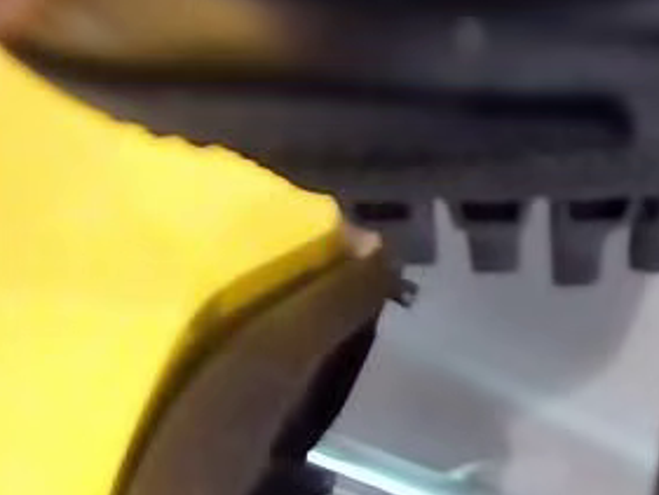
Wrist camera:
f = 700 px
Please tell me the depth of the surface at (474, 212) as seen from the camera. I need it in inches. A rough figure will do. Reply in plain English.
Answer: Looking through the camera, the surface at (474, 212) is about 4in away.
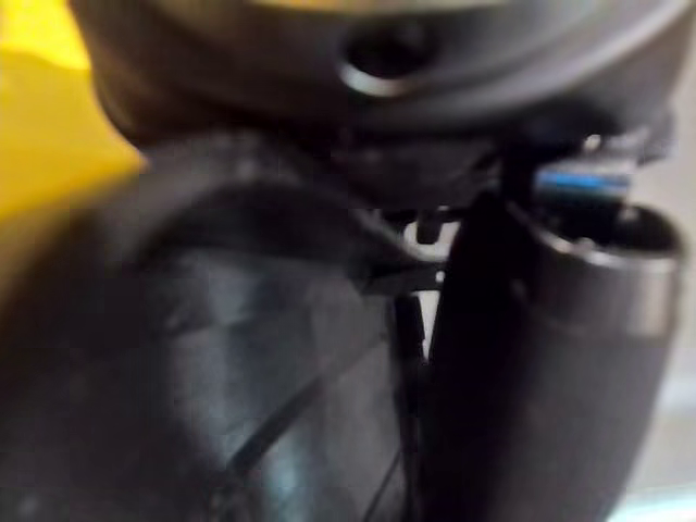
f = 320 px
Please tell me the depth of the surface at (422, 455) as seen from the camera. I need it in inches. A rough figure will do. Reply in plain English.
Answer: Looking through the camera, the surface at (422, 455) is about 3in away.
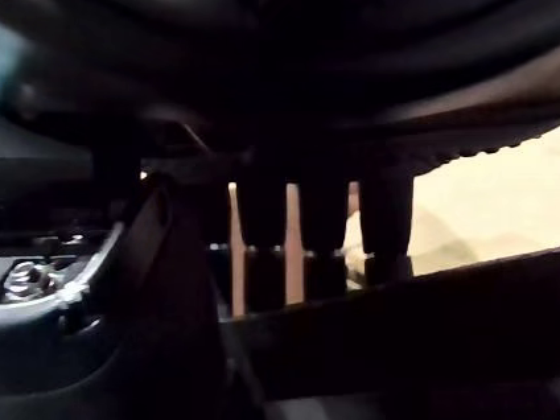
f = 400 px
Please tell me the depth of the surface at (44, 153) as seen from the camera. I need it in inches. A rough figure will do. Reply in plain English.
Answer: Looking through the camera, the surface at (44, 153) is about 2in away.
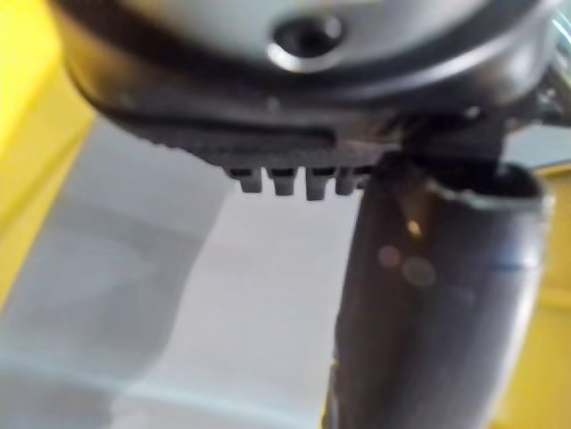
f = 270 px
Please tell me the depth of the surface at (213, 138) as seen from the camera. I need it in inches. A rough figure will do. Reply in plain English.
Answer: Looking through the camera, the surface at (213, 138) is about 2in away.
